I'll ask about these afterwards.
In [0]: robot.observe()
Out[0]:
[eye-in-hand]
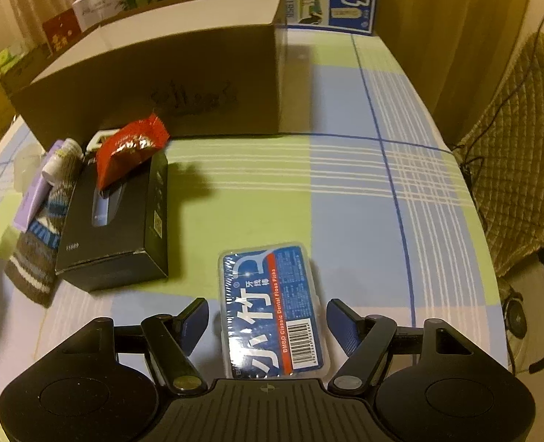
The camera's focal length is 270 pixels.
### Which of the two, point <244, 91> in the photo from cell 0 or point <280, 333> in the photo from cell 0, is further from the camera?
Point <244, 91> in the photo from cell 0, by depth.

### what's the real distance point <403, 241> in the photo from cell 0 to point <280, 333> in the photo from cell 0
Around 0.133 m.

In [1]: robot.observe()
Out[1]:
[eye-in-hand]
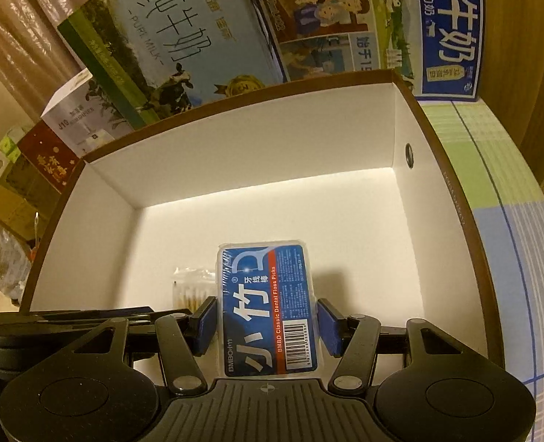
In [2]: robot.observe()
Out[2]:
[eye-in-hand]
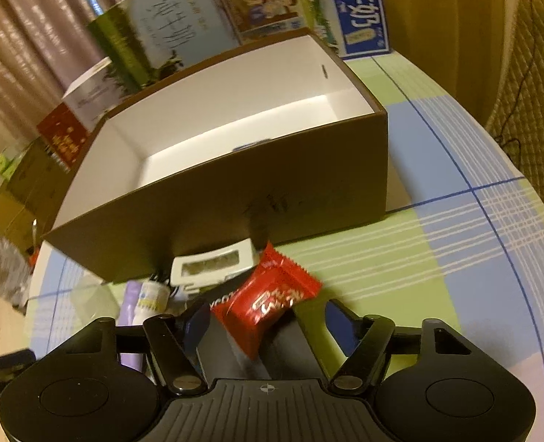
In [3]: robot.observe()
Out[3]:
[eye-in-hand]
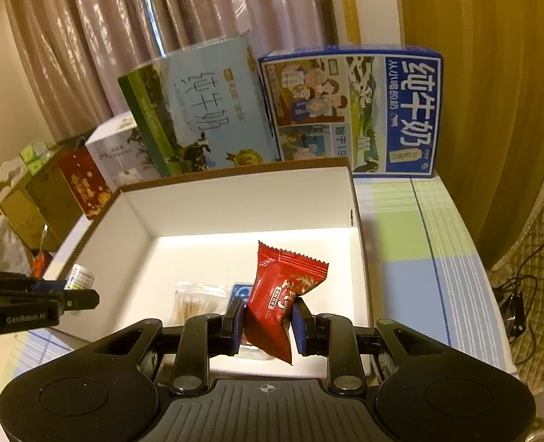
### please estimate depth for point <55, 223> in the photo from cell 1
About 0.223 m from the camera.

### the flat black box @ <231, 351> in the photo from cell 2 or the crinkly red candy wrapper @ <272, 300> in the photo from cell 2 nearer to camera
The crinkly red candy wrapper sits closer.

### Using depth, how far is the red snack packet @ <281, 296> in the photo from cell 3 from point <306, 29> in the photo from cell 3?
Close to 1.280 m.

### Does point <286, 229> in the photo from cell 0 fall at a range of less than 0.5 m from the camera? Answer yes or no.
Yes.

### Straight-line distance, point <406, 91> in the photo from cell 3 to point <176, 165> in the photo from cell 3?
Somewhere around 0.396 m.

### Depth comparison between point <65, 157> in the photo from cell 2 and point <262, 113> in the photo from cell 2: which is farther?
Point <65, 157> in the photo from cell 2, I'd say.

